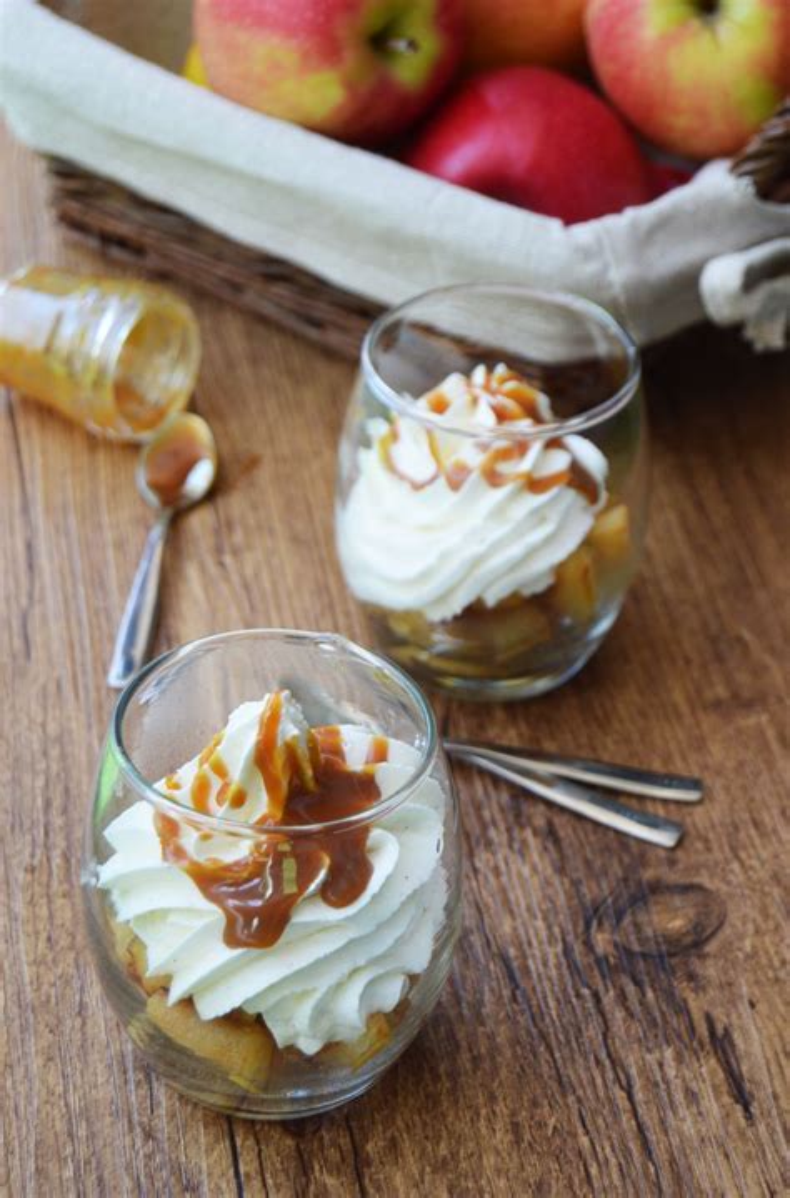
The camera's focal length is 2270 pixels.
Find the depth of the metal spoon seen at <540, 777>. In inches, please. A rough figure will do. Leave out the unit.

23

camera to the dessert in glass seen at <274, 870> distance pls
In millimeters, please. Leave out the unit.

457

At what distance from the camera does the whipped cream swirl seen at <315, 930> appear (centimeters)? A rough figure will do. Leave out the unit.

46

